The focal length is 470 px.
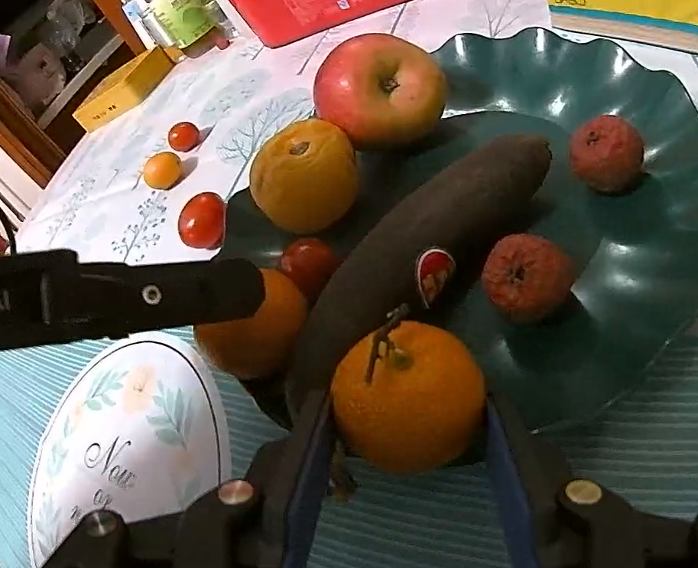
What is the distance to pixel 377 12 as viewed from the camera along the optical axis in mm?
405

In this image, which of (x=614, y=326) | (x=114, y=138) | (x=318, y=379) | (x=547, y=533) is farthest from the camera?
(x=114, y=138)

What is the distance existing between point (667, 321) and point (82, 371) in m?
0.34

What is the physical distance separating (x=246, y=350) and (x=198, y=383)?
8.4 centimetres

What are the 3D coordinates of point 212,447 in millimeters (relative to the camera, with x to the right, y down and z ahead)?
(-66, 76, 205)

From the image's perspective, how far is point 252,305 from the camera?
14.4cm

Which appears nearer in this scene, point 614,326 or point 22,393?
point 614,326

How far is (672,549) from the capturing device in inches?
2.19

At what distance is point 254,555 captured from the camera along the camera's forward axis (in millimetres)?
67

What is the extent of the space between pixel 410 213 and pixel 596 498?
0.13 meters

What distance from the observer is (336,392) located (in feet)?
0.38

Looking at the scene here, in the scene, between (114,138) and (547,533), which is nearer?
(547,533)

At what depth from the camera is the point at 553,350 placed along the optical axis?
0.471 ft

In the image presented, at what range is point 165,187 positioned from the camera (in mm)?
369

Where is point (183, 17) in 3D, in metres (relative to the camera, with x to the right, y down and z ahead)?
(-0.247, -0.373, 0.560)

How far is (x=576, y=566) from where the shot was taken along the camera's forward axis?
5.9 cm

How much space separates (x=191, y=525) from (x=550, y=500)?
63mm

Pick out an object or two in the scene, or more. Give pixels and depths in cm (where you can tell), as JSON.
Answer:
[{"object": "plain orange", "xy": [251, 325]}, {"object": "stemmed orange", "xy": [409, 397], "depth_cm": 10.3}, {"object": "dark green scalloped plate", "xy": [657, 230], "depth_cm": 14.2}]
